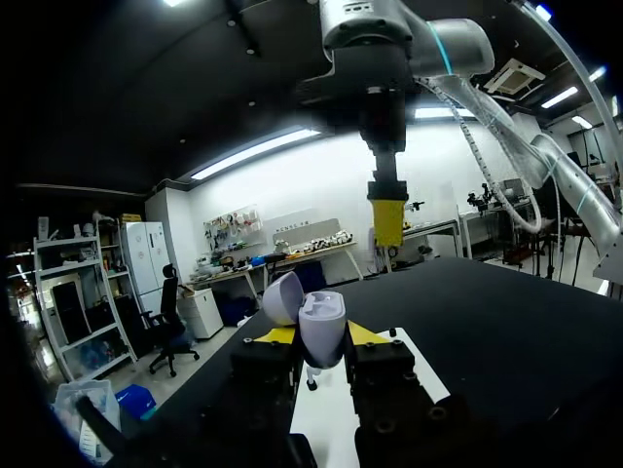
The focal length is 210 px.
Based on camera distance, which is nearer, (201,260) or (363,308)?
(363,308)

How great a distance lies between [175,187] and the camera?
303.3 cm

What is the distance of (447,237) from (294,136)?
2741 millimetres

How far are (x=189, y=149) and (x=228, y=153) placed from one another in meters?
0.940

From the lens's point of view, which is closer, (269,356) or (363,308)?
(269,356)

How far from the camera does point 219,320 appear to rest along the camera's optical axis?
2.512 m

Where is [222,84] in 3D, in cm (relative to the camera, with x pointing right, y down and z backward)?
(-142.7, -221.8, -190.6)

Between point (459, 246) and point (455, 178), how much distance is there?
1228 mm

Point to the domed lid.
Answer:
(282, 297)

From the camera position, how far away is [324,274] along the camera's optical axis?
10.108 ft

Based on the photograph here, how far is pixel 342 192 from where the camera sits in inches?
120.29

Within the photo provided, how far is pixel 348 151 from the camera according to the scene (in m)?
3.021

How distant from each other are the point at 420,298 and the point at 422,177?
2971mm

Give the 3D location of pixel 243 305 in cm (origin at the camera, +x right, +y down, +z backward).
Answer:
(-115.8, 85.0, -265.3)

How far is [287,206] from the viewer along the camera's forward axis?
315.8 cm

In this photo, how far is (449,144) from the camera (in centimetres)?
272.9

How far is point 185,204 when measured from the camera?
10.737 feet
